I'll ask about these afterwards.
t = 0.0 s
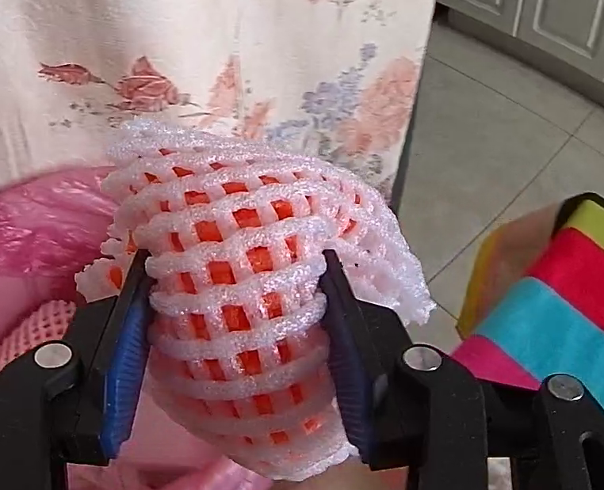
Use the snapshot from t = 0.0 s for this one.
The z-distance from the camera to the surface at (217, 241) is 10 cm.
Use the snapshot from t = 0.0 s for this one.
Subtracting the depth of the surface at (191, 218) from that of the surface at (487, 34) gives 155 cm.
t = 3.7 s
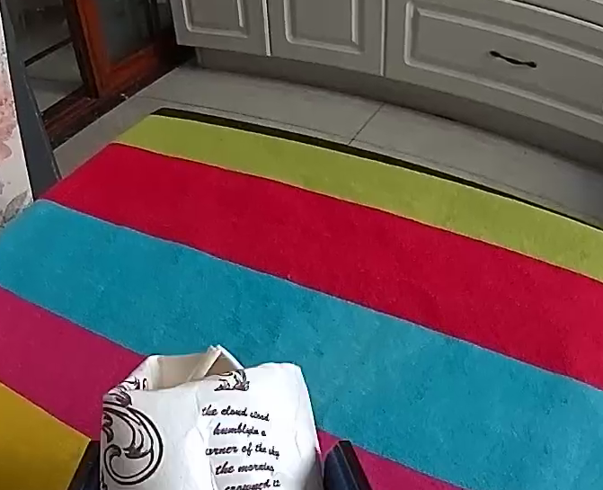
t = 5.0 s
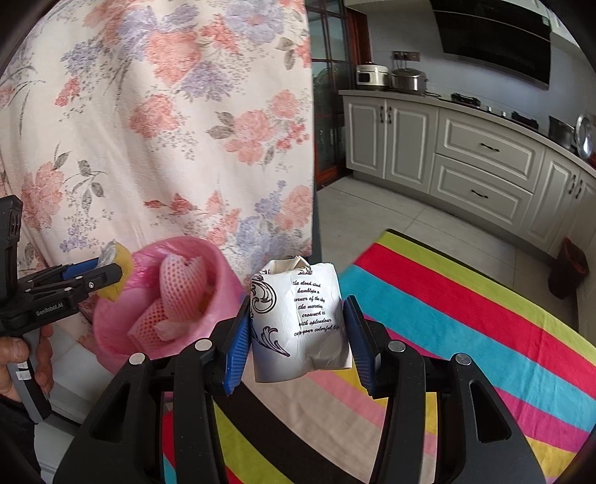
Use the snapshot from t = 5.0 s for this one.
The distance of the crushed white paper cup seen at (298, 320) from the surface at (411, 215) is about 160 cm.
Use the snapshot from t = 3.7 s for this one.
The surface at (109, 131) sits 164 cm from the camera.
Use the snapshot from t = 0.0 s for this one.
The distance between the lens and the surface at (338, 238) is 11 cm.
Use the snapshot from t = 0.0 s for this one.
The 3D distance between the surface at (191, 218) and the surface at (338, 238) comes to 3 cm.
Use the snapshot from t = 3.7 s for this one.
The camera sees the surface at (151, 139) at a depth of 36 cm.
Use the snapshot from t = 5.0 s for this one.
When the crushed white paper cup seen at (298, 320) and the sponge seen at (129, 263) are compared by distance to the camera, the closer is the crushed white paper cup.
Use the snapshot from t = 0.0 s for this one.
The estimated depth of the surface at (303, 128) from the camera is 46 cm.
